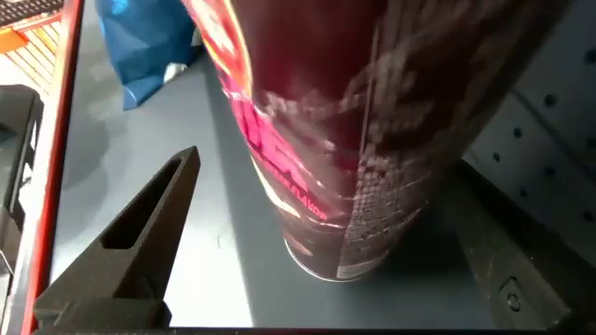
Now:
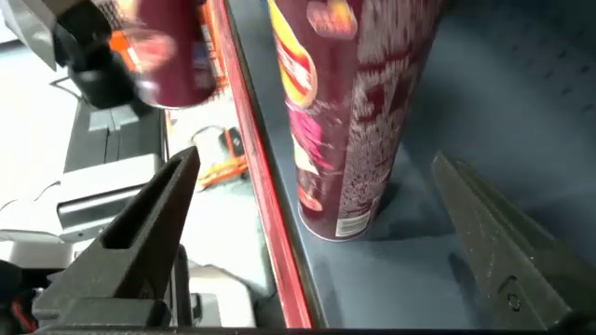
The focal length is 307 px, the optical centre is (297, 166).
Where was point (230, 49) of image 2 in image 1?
[66, 70]
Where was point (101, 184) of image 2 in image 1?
out of view
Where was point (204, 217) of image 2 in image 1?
hidden
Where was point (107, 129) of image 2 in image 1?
out of view
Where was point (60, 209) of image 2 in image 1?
out of view
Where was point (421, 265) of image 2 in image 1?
out of view
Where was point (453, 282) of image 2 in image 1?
out of view
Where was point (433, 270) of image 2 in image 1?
out of view
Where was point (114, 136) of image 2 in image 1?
out of view
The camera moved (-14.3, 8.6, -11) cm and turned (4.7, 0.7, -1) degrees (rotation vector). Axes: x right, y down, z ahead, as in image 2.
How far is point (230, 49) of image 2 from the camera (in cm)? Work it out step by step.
Same point in image 1: (66, 70)
Lens distortion: small
With the camera's turn undone = (66, 70) rotated by (-4.7, -0.7, 1) degrees = (67, 92)
Disparity in x = 67 − 230 = -163 px
Pixels from centre = 67 − 297 = -230 px
Depth = (focal length × move right − pixels from centre × move ahead) ÷ disparity = (307 × (-14.3) − (-230) × (-11)) ÷ (-163) = (-4390.1 − 2530) ÷ (-163) = -6920.1 ÷ (-163) = 42.5 cm
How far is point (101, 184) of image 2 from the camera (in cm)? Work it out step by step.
Same point in image 1: out of view, so can't triangulate
Depth ≈ 42.7 cm
